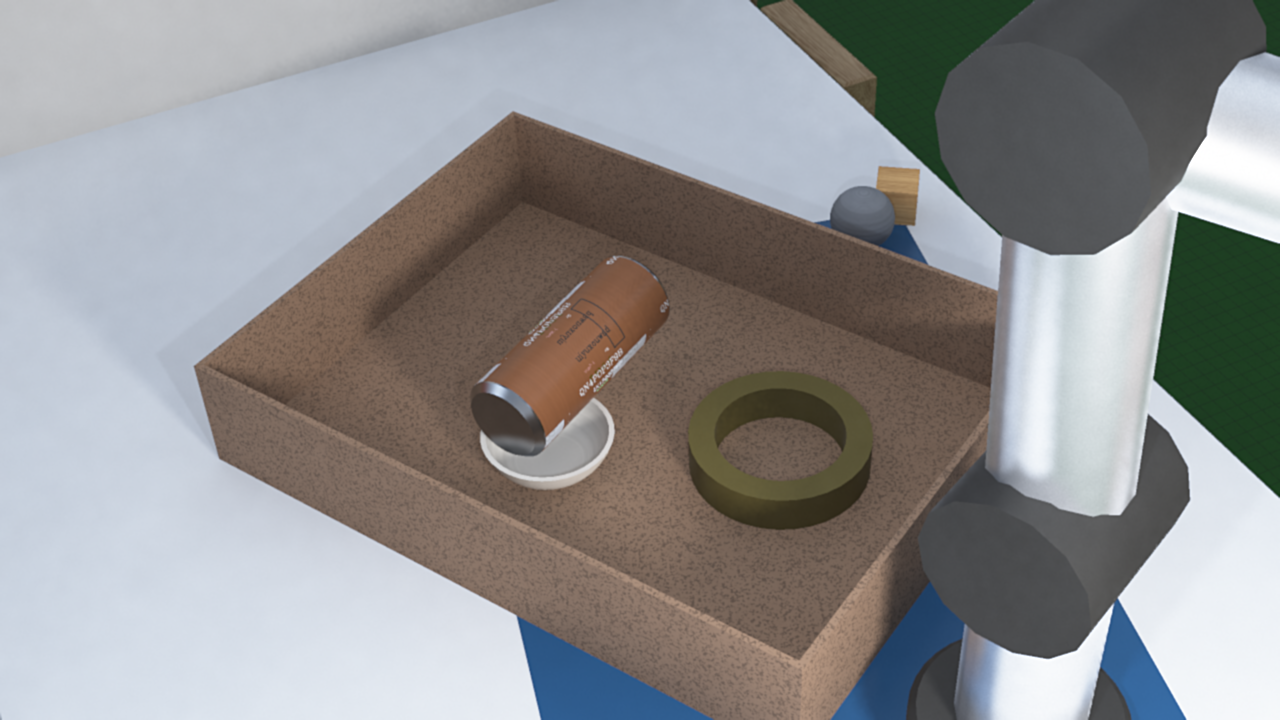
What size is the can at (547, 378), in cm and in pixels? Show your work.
Real span ~ 14.0 cm
Opposite edges: (489, 437), (653, 273)
Span in the image = sqrt((653 - 489)**2 + (437 - 273)**2) = 232 px
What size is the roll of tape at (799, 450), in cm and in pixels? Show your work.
Real span ~ 10.3 cm
Opposite edges: (689, 450), (871, 450)
Span in the image = 871 - 689 = 182 px
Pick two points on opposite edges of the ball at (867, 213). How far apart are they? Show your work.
Real span ~ 4.0 cm
Opposite edges: (835, 201), (893, 223)
Span in the image = sqrt((893 - 835)**2 + (223 - 201)**2) = 62 px
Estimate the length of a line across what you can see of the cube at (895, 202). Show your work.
Real span ~ 3.7 cm
Opposite edges: (894, 223), (898, 168)
Span in the image = sqrt((898 - 894)**2 + (223 - 168)**2) = 55 px
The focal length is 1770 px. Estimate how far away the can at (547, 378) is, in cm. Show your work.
Depth = focal length * real span / span in the image = 1770 * 14.0 / 232 = 106.8 cm
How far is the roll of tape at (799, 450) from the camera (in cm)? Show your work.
Depth = focal length * real span / span in the image = 1770 * 10.3 / 182 = 100.2 cm
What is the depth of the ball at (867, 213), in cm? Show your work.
Depth = focal length * real span / span in the image = 1770 * 4.0 / 62 = 114.2 cm
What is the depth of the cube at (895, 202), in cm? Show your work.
Depth = focal length * real span / span in the image = 1770 * 3.7 / 55 = 119.1 cm
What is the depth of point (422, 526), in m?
0.963
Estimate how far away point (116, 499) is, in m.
1.037
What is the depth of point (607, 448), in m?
1.013
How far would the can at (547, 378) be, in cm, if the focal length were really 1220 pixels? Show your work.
Depth = focal length * real span / span in the image = 1220 * 14.0 / 232 = 73.6 cm
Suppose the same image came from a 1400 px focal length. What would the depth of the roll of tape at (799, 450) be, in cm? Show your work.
Depth = focal length * real span / span in the image = 1400 * 10.3 / 182 = 79.2 cm
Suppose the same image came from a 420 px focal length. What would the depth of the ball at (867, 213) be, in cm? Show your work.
Depth = focal length * real span / span in the image = 420 * 4.0 / 62 = 27.1 cm
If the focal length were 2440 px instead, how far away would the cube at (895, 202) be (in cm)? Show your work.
Depth = focal length * real span / span in the image = 2440 * 3.7 / 55 = 164.1 cm
